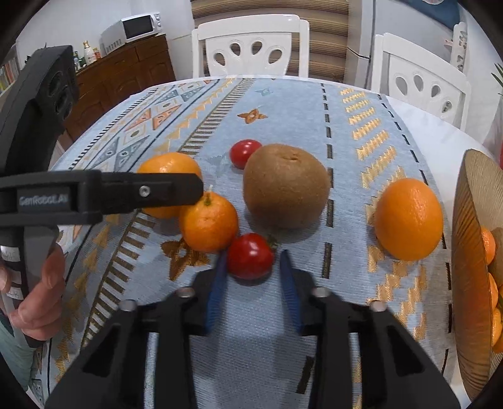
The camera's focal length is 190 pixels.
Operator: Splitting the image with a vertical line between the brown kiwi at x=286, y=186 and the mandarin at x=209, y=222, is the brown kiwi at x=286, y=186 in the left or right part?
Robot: right
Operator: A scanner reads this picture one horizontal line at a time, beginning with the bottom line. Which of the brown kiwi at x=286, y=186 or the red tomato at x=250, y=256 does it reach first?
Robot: the red tomato
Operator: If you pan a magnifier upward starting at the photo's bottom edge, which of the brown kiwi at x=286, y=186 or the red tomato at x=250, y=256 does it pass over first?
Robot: the red tomato
